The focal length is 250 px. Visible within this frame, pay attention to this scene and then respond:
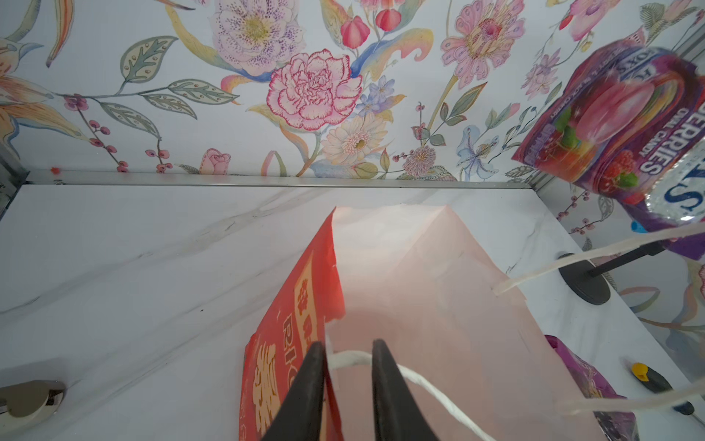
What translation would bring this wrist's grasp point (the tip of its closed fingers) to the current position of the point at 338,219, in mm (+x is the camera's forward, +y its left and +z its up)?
(48, 6, 48)

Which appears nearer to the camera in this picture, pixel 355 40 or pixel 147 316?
pixel 147 316

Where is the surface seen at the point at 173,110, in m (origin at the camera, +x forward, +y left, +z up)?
(0.372, 0.263, 0.147)

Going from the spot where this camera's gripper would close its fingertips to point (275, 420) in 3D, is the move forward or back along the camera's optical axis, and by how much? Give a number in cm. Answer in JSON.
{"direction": "back", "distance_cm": 3.4}

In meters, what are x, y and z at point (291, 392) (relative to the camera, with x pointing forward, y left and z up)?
(0.070, 0.016, -0.047)

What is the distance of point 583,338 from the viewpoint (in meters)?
0.48

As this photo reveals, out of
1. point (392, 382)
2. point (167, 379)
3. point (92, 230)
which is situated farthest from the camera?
point (92, 230)

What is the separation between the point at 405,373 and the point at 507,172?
0.76 m

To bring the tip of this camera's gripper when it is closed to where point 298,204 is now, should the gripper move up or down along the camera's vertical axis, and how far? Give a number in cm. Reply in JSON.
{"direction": "up", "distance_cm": 6.9}

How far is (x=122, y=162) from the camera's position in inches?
15.96

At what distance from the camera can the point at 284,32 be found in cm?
33.8

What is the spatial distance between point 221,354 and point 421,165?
53.8cm

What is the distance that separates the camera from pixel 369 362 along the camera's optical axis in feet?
0.36

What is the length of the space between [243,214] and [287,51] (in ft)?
0.80

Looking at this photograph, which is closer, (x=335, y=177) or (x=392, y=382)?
(x=392, y=382)

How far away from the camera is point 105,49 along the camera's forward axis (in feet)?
0.99

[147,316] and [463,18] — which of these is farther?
[463,18]

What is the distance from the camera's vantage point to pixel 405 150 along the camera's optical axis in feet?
1.85

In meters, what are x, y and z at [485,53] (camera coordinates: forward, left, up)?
(0.441, -0.243, 0.269)

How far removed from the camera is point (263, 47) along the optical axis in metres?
0.35

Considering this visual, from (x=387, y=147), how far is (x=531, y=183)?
0.57 m

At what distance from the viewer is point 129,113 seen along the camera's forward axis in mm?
359

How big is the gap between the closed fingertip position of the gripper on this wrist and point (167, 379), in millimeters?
295

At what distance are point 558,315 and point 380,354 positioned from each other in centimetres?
59.3

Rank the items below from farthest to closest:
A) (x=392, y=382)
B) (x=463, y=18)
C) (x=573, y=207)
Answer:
(x=573, y=207) → (x=463, y=18) → (x=392, y=382)

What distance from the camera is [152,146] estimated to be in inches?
15.76

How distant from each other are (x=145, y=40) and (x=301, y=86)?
0.20m
